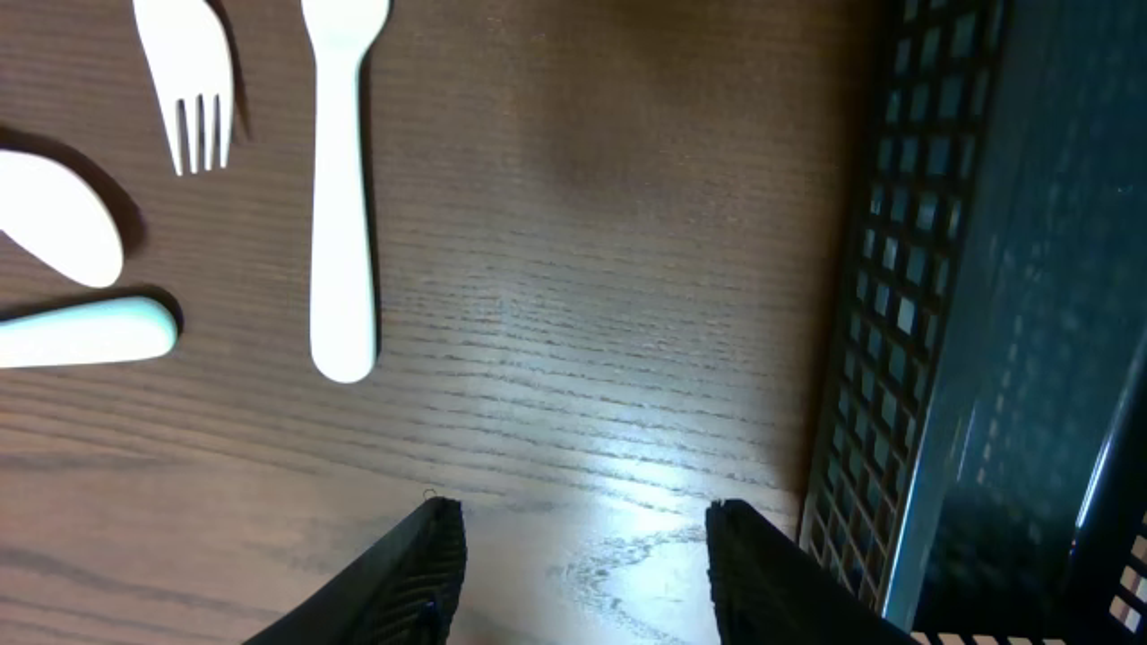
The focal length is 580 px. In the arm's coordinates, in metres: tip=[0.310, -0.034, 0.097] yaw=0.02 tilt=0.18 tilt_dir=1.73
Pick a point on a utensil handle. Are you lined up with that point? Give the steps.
Utensil handle: at (341, 199)
Spot straight below the gripper: (584, 336)
Offset right in the picture: about -0.077 m
Offset up in the picture: about 0.046 m
Picture right, in the arm's axes = (cos(yaw), sin(yaw)) = (cos(0.02), sin(0.02)) = (1.000, 0.020)
Picture up, in the arm's axes = (-sin(yaw), cos(yaw)) = (-0.020, 1.000)
Move = offset right * picture right + offset up * picture up = -0.077 * (1.000, 0.020) + 0.046 * (-0.020, 1.000) = (-0.078, 0.044) m
New position = tip + move = (0.310, -0.034) + (-0.078, 0.044) = (0.232, 0.010) m
Distance to move = sqrt((-0.078)^2 + 0.044^2) = 0.090 m
Lined up (within 0.02 m)? 0.090 >= 0.02, so no
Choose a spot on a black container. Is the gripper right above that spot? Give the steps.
Black container: at (970, 361)
Spot straight below the gripper: (584, 336)
Offset right in the picture: about 0.075 m
Offset up in the picture: about 0.021 m, ignoring height (the point only appears below the landing spot because of the viewpoint)
Picture right, in the arm's axes = (cos(yaw), sin(yaw)) = (cos(0.02), sin(0.02)) = (1.000, 0.020)
Picture up, in the arm's axes = (-sin(yaw), cos(yaw)) = (-0.020, 1.000)
Move = offset right * picture right + offset up * picture up = 0.075 * (1.000, 0.020) + 0.021 * (-0.020, 1.000) = (0.075, 0.023) m
New position = tip + move = (0.310, -0.034) + (0.075, 0.023) = (0.385, -0.011) m
Distance to move = sqrt(0.075^2 + 0.023^2) = 0.078 m
Lined up (within 0.02 m)? 0.078 >= 0.02, so no
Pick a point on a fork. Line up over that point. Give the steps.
Fork: at (194, 81)
Spot straight below the gripper: (584, 336)
Offset right in the picture: about -0.120 m
Offset up in the picture: about 0.080 m
Picture right, in the arm's axes = (cos(yaw), sin(yaw)) = (cos(0.02), sin(0.02)) = (1.000, 0.020)
Picture up, in the arm's axes = (-sin(yaw), cos(yaw)) = (-0.020, 1.000)
Move = offset right * picture right + offset up * picture up = -0.120 * (1.000, 0.020) + 0.080 * (-0.020, 1.000) = (-0.122, 0.078) m
New position = tip + move = (0.310, -0.034) + (-0.122, 0.078) = (0.188, 0.044) m
Distance to move = sqrt((-0.122)^2 + 0.078^2) = 0.145 m
Lined up to begin with (within 0.02 m)? 0.145 >= 0.02, so no
